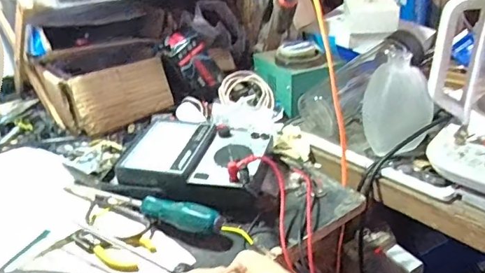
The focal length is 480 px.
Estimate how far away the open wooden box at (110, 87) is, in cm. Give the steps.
Endpoints: (43, 95), (162, 62)
Physical size ≈ 19.5 cm
Size in pixels = √((162 − 43)² + (95 − 62)²) = 123 px
Depth = focal length × physical size / size in pixels = 480 × 19.5 / 123 = 76.1 cm
